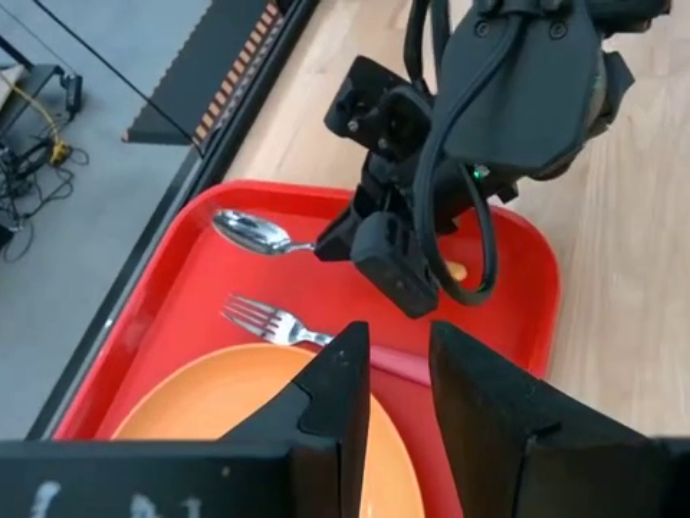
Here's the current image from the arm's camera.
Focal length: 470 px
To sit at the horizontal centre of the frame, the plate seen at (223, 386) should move right.
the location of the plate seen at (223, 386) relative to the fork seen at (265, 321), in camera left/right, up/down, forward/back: 2.5 cm left, 4.5 cm down and 3.5 cm back
